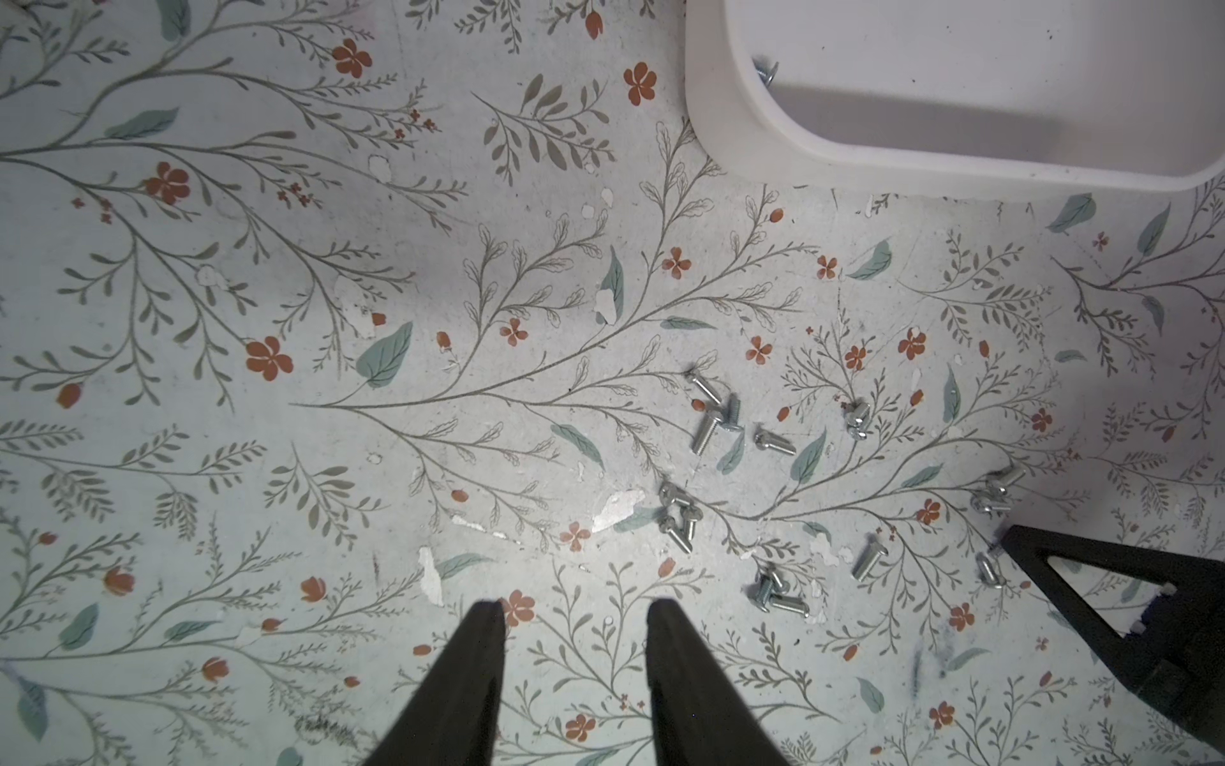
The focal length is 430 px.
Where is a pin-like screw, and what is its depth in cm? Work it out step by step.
Location: (712, 419)
Edges: (692, 451), (717, 411)
Apparent span = sqrt((717 - 692)**2 + (451 - 411)**2) = 47 px
Physical span ~ 2.3 cm
Distance = focal length * physical span / apparent span = 430 * 2.3 / 47 = 21.0 cm
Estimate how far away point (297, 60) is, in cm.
17.8
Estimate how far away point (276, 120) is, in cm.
18.0
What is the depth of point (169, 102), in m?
0.173
